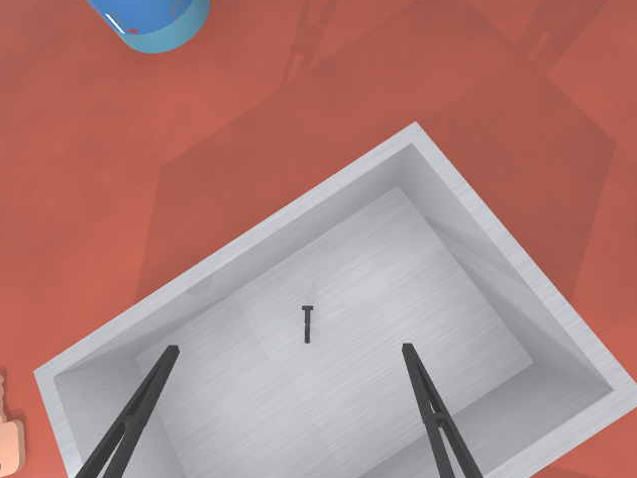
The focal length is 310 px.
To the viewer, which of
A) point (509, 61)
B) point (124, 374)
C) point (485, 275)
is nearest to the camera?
point (485, 275)

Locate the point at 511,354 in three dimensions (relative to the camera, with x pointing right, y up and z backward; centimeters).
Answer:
(8.9, -5.3, -14.1)

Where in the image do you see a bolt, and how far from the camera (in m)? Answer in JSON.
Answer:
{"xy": [307, 322], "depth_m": 0.152}

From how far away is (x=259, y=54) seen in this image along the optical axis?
197 millimetres

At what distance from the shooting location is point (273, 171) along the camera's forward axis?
0.179 meters

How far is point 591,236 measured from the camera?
0.488 feet

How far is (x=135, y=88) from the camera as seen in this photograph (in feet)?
0.671

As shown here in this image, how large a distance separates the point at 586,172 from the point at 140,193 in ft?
0.814

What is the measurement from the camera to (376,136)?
17.4 centimetres

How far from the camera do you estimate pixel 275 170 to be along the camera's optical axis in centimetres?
17.9

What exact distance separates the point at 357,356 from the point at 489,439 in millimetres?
60

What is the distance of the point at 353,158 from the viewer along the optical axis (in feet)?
0.570

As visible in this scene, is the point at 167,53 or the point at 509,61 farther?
the point at 167,53

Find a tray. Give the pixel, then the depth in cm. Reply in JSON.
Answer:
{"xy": [350, 383], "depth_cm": 14.7}

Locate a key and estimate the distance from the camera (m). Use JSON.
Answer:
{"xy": [8, 439], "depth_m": 0.165}

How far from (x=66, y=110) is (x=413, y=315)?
0.850 ft

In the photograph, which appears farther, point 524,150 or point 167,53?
point 167,53

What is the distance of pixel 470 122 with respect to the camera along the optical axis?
0.169m

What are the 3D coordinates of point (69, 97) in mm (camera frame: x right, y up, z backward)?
(-172, 97, -211)

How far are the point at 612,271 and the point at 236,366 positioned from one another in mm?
189
